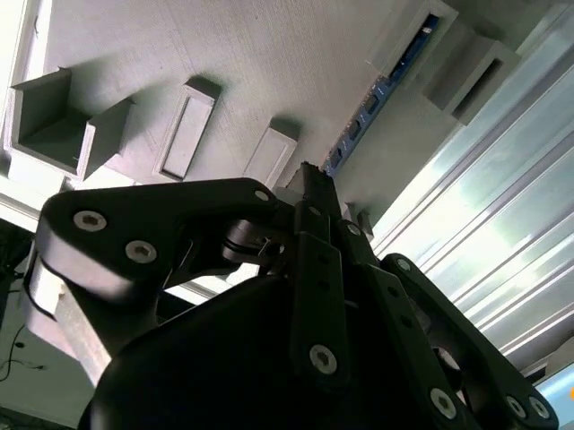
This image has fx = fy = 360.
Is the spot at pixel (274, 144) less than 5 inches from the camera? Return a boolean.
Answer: False
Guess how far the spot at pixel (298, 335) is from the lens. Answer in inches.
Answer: The scene depth at the spot at pixel (298, 335) is 2.7 inches.
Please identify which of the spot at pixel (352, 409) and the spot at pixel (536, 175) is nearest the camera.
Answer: Of the two, the spot at pixel (352, 409) and the spot at pixel (536, 175), the one nearest the camera is the spot at pixel (352, 409).
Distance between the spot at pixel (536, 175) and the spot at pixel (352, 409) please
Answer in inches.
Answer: The actual distance between the spot at pixel (536, 175) and the spot at pixel (352, 409) is close to 8.2 inches.
